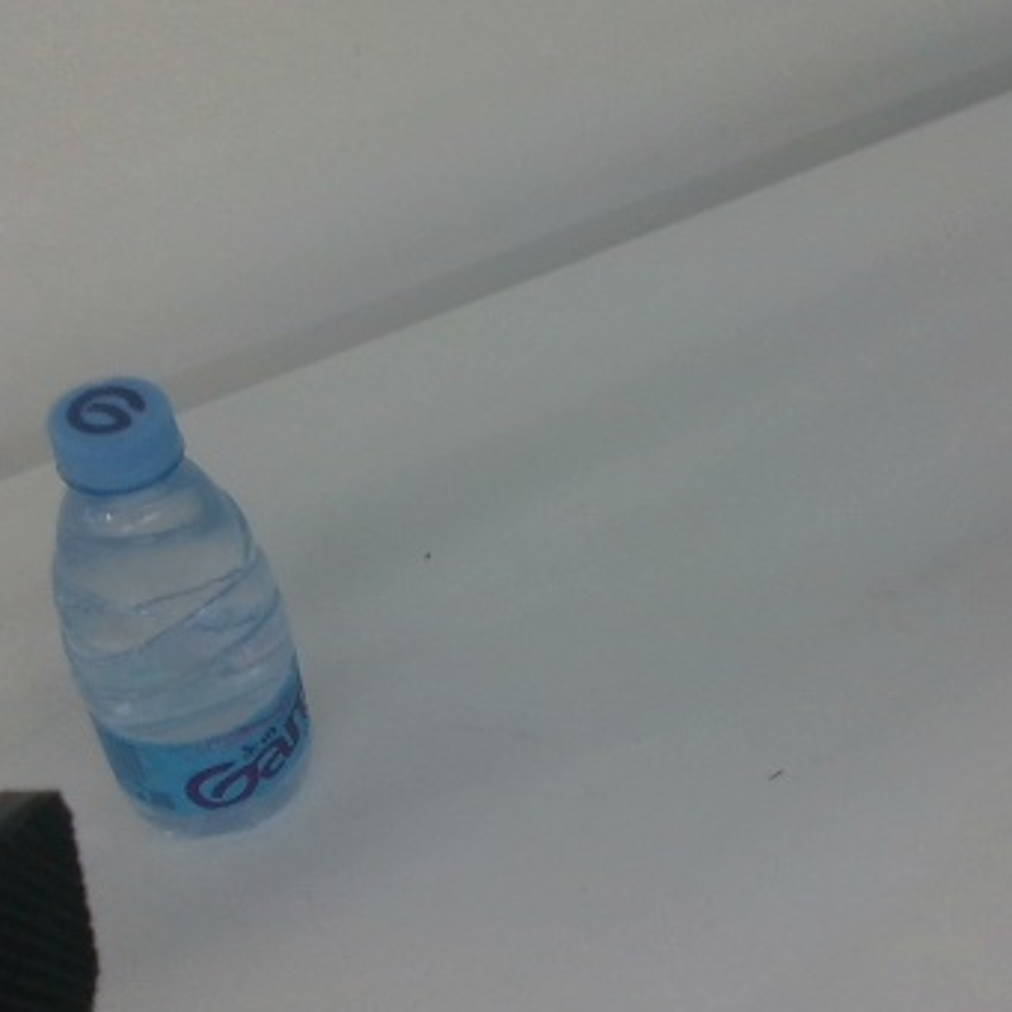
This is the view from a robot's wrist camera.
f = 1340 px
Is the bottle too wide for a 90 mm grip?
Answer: Nope.
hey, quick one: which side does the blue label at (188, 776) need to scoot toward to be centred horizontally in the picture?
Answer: right
